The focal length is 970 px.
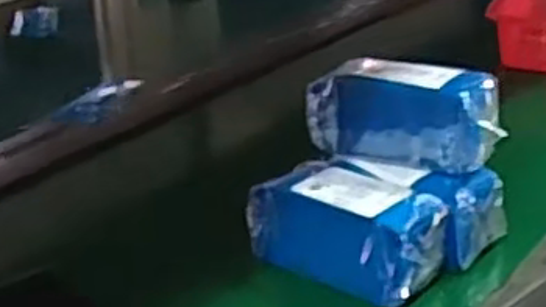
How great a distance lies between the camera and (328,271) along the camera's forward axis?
663 mm

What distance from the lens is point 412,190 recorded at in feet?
2.181

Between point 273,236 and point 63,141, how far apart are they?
27.8cm

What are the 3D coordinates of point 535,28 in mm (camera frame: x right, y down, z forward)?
(266, -126, 983)

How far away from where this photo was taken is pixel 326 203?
65.3 cm

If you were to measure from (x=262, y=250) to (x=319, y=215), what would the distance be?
58mm

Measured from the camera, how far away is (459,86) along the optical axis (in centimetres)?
66.3

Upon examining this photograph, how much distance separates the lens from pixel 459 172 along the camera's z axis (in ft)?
2.176

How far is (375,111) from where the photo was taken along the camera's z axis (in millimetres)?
682

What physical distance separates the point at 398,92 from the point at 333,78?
0.053 m

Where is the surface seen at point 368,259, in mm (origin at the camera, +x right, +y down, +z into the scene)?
(62, 69, 626)

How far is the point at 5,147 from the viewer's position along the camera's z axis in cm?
86.9

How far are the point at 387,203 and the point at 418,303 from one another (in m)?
0.073

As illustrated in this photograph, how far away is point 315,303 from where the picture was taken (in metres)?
0.653

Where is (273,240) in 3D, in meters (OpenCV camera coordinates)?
(0.001, 0.062, 0.689)

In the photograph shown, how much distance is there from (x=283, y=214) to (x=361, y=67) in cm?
11.9

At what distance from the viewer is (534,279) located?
64.9cm

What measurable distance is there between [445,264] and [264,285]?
12.6 cm
